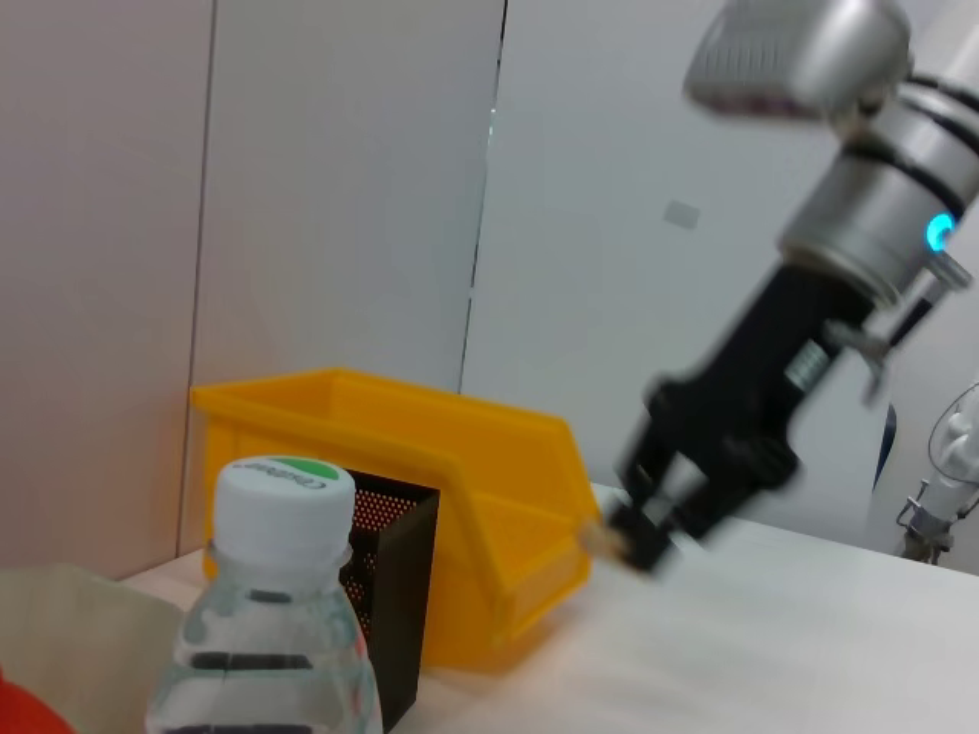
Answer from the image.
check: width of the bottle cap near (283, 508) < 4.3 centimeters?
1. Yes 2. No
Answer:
1.
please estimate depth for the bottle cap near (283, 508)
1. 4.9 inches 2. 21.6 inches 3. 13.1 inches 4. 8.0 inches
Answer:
4.
